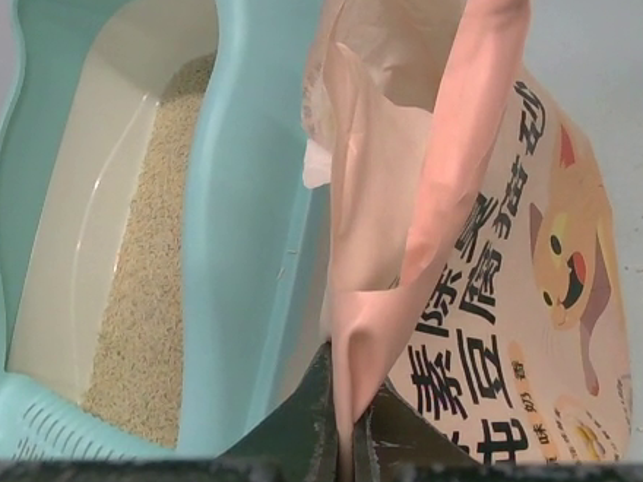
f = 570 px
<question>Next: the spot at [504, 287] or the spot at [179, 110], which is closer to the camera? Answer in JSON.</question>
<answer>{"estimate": "spot at [504, 287]"}</answer>
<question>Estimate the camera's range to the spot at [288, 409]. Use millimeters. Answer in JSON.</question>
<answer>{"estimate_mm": 98}</answer>
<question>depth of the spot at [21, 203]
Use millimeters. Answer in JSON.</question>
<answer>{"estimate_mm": 531}</answer>
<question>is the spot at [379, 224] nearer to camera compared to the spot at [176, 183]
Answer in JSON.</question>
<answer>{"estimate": true}</answer>
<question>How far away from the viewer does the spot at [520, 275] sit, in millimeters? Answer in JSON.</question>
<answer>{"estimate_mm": 200}</answer>
